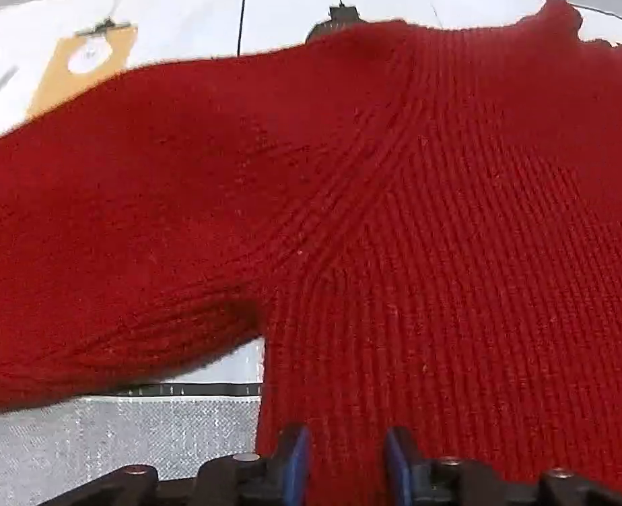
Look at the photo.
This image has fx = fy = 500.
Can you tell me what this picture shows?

A red ribbed knit sweater is laid out flat on a white and grey surface, with the dark tips of a gripper at the bottom and a tan item in the upper left.

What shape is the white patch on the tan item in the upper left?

Roughly round.

Given 20 in, is point (217, 150) nearer the camera than that? Write 1 for yes and 0 for no.

1

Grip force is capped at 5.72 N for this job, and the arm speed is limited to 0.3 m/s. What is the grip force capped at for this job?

The grip force is capped at 5.72 N.

